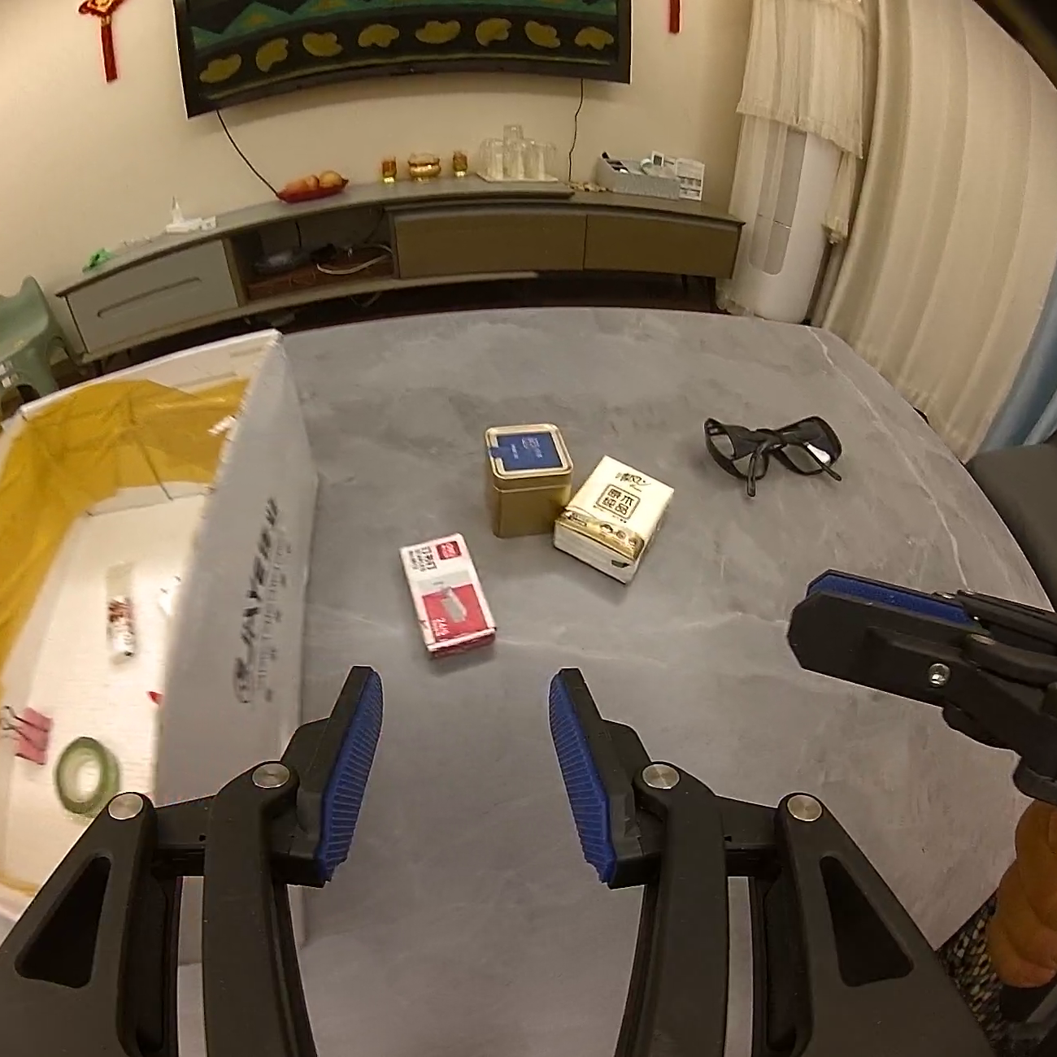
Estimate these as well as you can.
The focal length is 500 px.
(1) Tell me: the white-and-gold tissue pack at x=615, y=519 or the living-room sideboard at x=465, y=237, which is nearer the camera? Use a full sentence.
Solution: In the comparison between the white-and-gold tissue pack at x=615, y=519 and the living-room sideboard at x=465, y=237, the closer to the camera is the white-and-gold tissue pack.
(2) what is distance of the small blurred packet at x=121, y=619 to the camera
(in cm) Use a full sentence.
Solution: The small blurred packet at x=121, y=619 sits 26.5 cm from the camera.
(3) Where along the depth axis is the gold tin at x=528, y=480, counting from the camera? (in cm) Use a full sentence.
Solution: Seen from the camera, the gold tin at x=528, y=480 lies at a depth of 27.7 cm.
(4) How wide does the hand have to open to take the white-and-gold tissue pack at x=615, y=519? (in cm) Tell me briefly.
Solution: The white-and-gold tissue pack at x=615, y=519 is roughly 5.4 cm across.
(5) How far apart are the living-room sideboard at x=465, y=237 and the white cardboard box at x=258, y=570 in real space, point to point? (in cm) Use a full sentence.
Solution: The vector from the living-room sideboard at x=465, y=237 to the white cardboard box at x=258, y=570 has a length of 136.8 cm.
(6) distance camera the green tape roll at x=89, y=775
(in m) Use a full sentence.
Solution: In this image, the depth of the green tape roll at x=89, y=775 is roughly 0.202 m.
